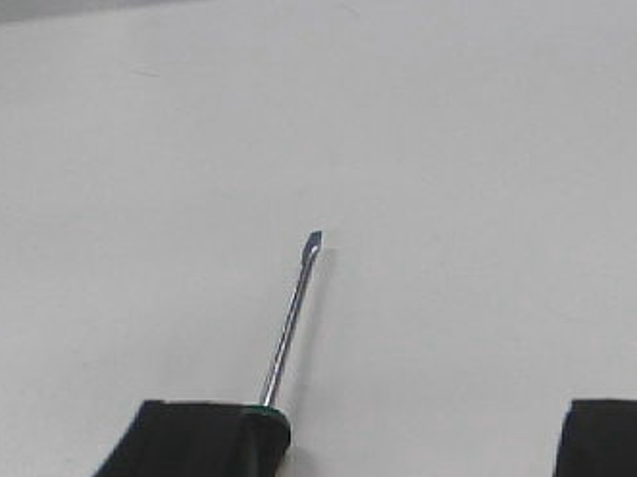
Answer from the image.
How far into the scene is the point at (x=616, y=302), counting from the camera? It's 39.2 cm away.
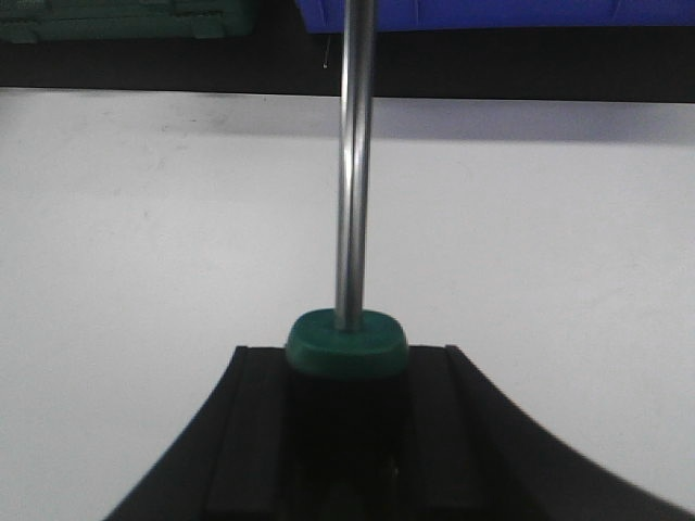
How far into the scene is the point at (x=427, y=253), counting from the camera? It's 50.4 cm away.
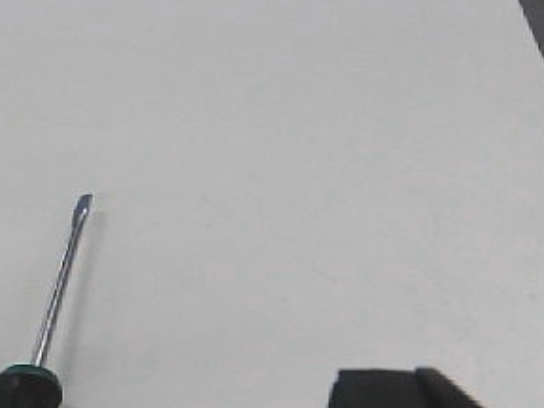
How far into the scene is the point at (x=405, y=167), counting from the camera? It's 44.7 cm away.
